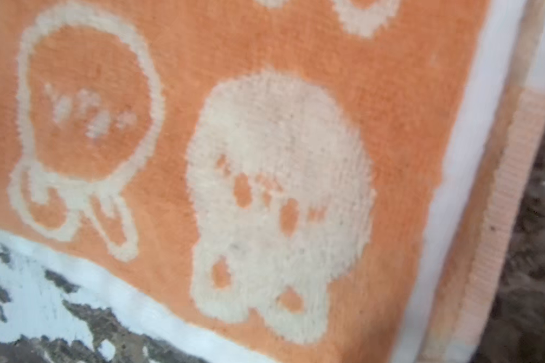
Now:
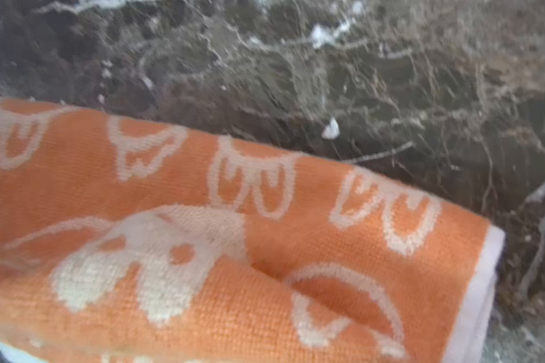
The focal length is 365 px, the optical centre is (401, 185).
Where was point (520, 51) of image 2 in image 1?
out of view
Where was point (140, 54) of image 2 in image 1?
out of view
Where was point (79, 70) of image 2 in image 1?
out of view
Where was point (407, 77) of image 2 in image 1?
out of view
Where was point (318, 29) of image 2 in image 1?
out of view
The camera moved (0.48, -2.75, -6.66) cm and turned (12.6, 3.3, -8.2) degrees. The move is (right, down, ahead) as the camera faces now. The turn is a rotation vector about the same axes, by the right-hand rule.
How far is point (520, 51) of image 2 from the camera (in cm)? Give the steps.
Same point in image 1: out of view, so can't triangulate
Depth by eye ≈ 13.7 cm
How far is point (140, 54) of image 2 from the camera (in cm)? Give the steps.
Same point in image 1: out of view, so can't triangulate
Depth by eye ≈ 18.0 cm
